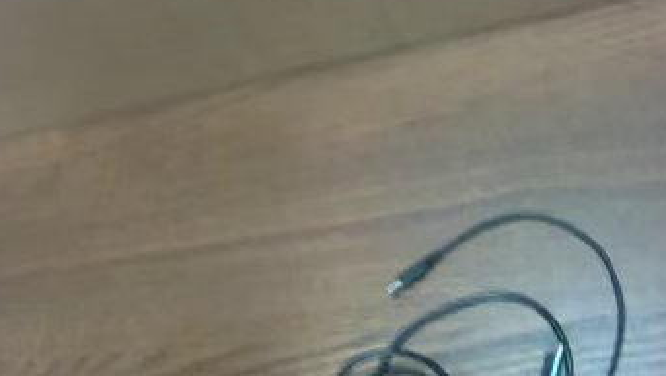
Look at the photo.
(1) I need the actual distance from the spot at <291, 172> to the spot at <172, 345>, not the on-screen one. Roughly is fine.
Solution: 18 cm
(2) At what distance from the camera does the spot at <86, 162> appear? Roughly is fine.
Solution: 65 cm
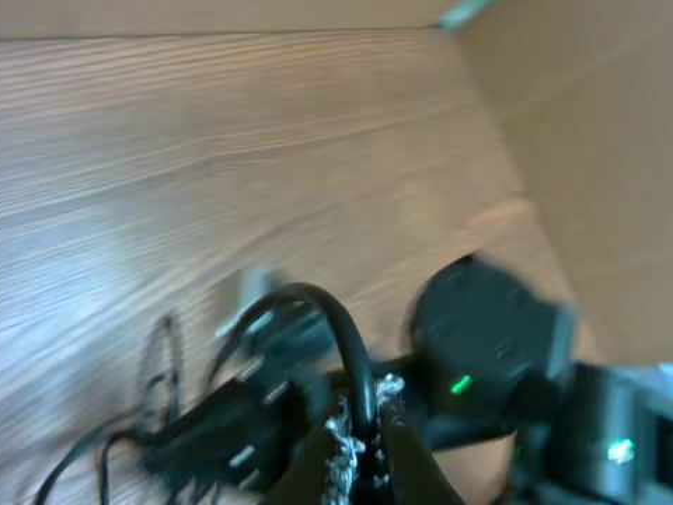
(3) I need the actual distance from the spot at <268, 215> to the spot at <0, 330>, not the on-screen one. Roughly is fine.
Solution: 28 cm
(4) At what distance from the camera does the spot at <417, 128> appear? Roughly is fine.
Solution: 78 cm
